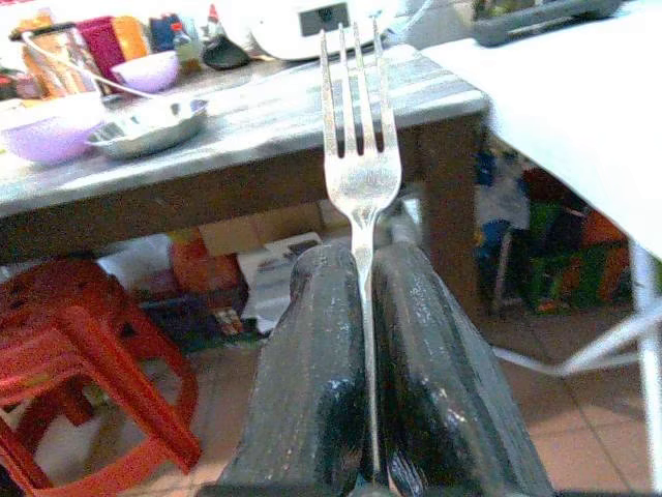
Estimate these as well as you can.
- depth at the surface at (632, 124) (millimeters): 283
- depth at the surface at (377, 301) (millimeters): 81
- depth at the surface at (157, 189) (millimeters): 483
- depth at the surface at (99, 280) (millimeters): 819
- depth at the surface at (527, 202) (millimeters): 799
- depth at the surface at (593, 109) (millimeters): 322
